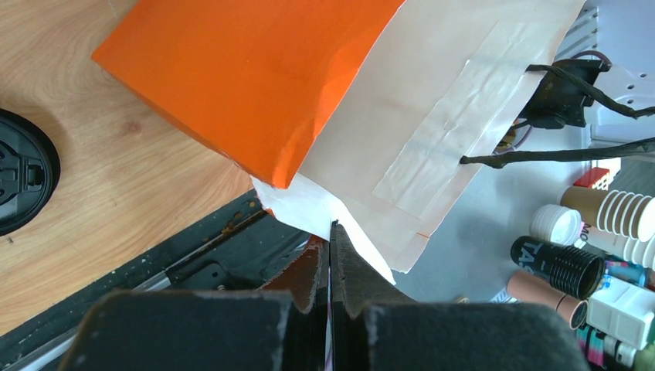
Query: Does the cup at (569,267) measure wider than 0.098 m across?
Result: No
Query: Please give distance of the black lid at (30,166) from the cup at (569,267). [m] Roughly is fine. Reply in plain English.
Result: A straight line from the black lid at (30,166) to the cup at (569,267) would be 0.77 m long.
Query: closer one? the cup at (569,267) / the black lid
Reply in plain English.
Result: Comparing the cup at (569,267) and the black lid, the smaller distance from the camera belongs to the black lid.
